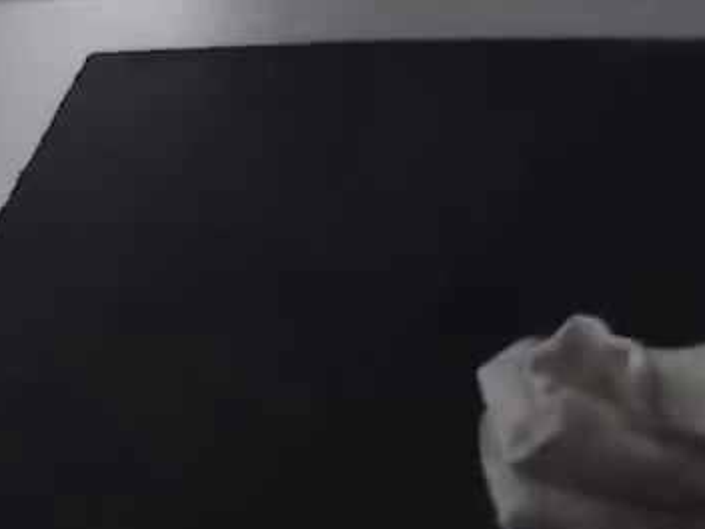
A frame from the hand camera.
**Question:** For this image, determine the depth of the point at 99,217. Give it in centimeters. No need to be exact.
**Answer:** It's roughly 60 cm from the lens.

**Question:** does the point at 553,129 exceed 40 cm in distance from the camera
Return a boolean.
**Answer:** true

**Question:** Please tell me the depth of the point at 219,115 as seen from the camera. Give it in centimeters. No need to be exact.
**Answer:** Roughly 73 cm.

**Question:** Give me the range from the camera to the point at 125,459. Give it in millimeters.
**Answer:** About 423 mm from the camera.

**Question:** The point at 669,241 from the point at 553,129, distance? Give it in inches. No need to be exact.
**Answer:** Approximately 6 in.

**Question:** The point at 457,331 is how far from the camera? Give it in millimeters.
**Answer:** Estimated at 499 mm.

